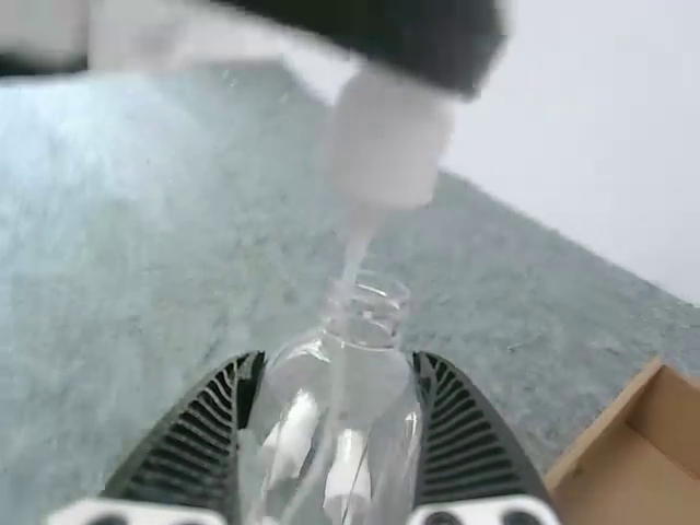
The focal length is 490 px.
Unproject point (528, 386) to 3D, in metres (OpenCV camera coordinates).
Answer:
(0.108, 0.079, 0.317)

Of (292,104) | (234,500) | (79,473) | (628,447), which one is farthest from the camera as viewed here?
(292,104)

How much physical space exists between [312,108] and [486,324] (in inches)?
13.43

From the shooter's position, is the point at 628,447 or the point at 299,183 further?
the point at 299,183

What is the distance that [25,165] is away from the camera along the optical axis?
1.280ft

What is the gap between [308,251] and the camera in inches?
15.01

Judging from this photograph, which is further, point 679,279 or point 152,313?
point 679,279

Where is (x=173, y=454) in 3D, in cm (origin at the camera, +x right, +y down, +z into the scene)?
(-3.4, 3.5, 9.0)

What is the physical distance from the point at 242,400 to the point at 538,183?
1.366 ft

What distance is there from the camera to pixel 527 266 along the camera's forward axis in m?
0.42

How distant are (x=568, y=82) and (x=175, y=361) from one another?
1.217ft

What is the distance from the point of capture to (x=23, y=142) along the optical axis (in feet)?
1.35

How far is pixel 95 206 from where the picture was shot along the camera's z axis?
0.37 meters

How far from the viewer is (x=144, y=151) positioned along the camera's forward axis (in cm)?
43.8

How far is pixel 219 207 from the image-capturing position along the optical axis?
1.310ft

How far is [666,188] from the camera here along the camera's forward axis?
39.5cm

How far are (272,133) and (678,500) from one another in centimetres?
44.4

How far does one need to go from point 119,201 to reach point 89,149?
83 millimetres

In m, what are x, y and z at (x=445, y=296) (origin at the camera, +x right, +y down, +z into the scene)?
(0.063, 0.025, 0.365)

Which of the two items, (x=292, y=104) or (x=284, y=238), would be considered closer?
(x=284, y=238)

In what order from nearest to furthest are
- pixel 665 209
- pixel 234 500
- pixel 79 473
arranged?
pixel 234 500, pixel 79 473, pixel 665 209

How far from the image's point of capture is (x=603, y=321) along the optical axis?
384 millimetres

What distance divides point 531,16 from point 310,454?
415mm
